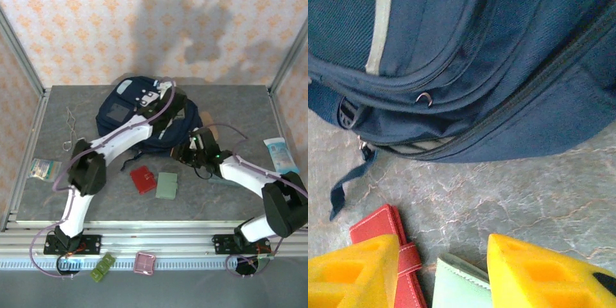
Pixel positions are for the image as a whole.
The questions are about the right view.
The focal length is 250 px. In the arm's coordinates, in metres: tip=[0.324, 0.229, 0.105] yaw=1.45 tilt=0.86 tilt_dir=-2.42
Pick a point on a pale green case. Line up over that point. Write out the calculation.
Pale green case: pixel (459, 285)
Going straight down, the gripper lands at: (532, 214)
Error right in the picture ≈ -0.047 m
Error up in the picture ≈ -0.052 m
Picture right, in the arm's axes = (cos(yaw), sin(yaw)) = (cos(1.45), sin(1.45)) = (0.121, 0.993)
Picture up, in the arm's axes = (-sin(yaw), cos(yaw)) = (-0.993, 0.121)
Move = error right × picture right + error up × picture up = -0.047 × (0.121, 0.993) + (-0.052) × (-0.993, 0.121) = (0.046, -0.053) m
Target = tip + move = (0.324, 0.229) + (0.046, -0.053) = (0.370, 0.176) m
Length of the move = √(0.046² + (-0.053)²) = 0.070 m
Lined up to begin with (within 0.02 m)? 0.070 ≥ 0.02, so no
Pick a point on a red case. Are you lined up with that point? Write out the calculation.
Red case: pixel (375, 224)
Going straight down, the gripper lands at: (532, 214)
Error right in the picture ≈ -0.144 m
Error up in the picture ≈ -0.023 m
Picture right, in the arm's axes = (cos(yaw), sin(yaw)) = (cos(1.45), sin(1.45)) = (0.121, 0.993)
Picture up, in the arm's axes = (-sin(yaw), cos(yaw)) = (-0.993, 0.121)
Move = error right × picture right + error up × picture up = -0.144 × (0.121, 0.993) + (-0.023) × (-0.993, 0.121) = (0.005, -0.146) m
Target = tip + move = (0.324, 0.229) + (0.005, -0.146) = (0.329, 0.083) m
Length of the move = √(0.005² + (-0.146)²) = 0.146 m
Lined up (within 0.02 m)? 0.146 ≥ 0.02, so no
